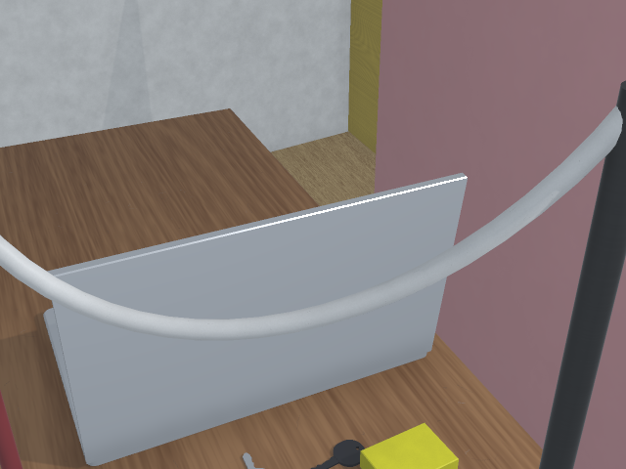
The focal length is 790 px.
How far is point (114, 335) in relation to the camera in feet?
1.968

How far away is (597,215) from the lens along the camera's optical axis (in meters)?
0.376

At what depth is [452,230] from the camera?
0.699m

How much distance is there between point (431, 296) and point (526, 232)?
45.5 cm

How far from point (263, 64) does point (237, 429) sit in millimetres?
2476

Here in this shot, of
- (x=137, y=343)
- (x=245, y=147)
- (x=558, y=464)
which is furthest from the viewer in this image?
(x=245, y=147)

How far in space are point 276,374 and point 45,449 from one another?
214 mm

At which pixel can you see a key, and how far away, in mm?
(343, 454), 689 mm

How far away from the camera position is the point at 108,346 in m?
0.603

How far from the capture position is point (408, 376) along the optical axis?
0.779 m

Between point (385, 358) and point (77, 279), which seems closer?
point (77, 279)

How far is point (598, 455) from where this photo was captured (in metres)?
1.109

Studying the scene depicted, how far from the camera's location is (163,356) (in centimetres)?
63.6

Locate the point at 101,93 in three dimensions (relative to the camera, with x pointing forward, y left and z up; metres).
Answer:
(2.751, 0.739, 0.493)

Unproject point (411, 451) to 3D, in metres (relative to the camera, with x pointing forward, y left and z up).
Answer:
(0.669, -0.083, -0.185)

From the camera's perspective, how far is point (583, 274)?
1.296 ft

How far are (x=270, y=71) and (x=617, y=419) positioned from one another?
2.282 meters

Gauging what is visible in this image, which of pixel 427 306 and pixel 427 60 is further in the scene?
pixel 427 60
